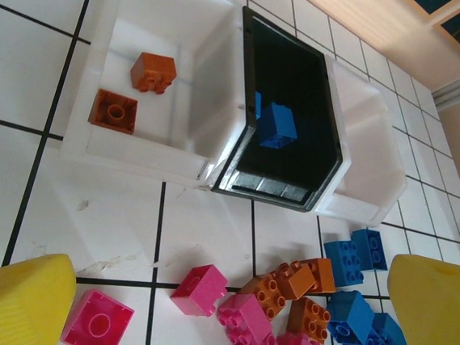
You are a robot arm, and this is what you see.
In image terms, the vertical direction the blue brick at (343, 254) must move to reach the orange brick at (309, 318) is down.
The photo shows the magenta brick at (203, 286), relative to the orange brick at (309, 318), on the left.
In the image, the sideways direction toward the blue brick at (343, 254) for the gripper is right.
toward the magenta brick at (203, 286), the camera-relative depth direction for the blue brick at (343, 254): closer
